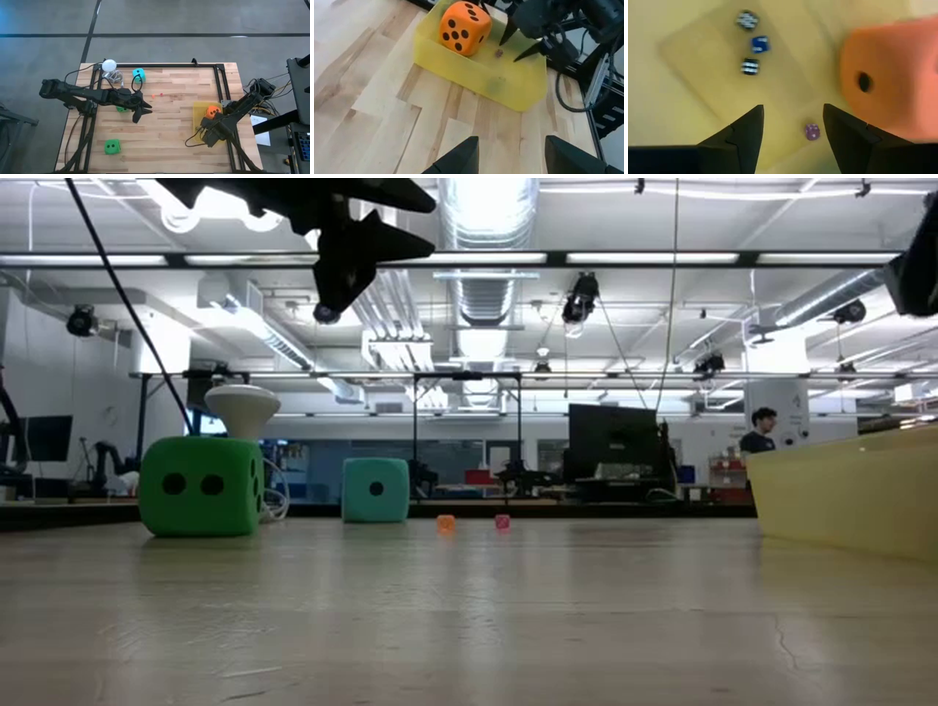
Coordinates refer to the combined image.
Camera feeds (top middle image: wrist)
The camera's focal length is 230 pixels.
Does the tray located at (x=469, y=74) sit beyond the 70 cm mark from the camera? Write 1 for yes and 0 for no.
0

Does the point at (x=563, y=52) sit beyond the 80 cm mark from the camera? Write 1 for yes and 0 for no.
0

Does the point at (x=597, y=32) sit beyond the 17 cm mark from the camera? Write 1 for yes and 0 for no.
1

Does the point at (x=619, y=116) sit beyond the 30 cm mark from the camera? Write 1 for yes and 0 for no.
1

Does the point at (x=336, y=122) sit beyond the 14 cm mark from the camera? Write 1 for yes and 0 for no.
1

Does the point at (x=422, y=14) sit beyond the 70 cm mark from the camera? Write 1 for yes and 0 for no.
0

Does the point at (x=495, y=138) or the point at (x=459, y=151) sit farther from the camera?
The point at (x=495, y=138), I'd say.

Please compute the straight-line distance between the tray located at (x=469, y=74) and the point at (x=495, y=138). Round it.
Estimated: 12 cm.

